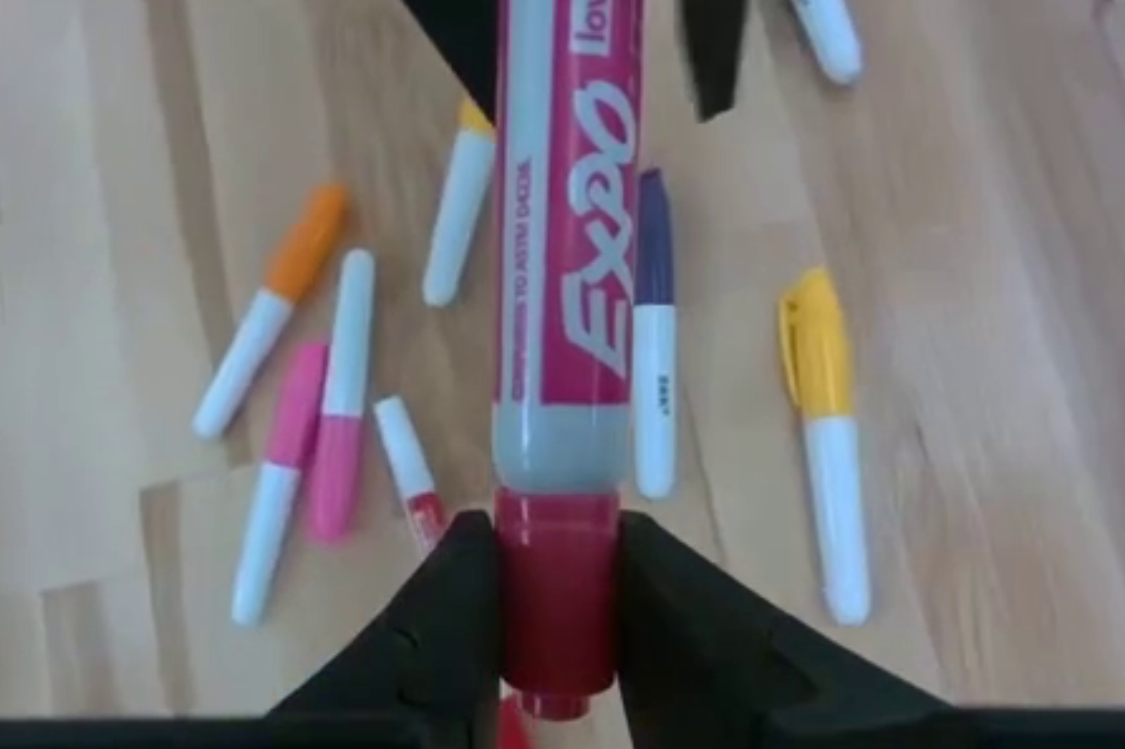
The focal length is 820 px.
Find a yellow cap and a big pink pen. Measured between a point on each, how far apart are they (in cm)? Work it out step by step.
Yellow cap: pixel (816, 356), depth ~ 20.7 cm
Big pink pen: pixel (563, 167), depth ~ 9.2 cm
Offset across the image ~ 7.8 cm
Depth offset = 20.7 - 9.2 = 11.5 cm
Straight-line distance = sqrt(offset across the image**2 + depth offset**2) = sqrt(7.8**2 + 11.5**2) = 13.9 cm
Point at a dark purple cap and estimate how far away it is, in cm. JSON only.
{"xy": [654, 266], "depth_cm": 22.1}
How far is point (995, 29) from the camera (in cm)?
21.1
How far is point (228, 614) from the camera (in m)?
0.254
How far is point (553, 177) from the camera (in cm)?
9.3
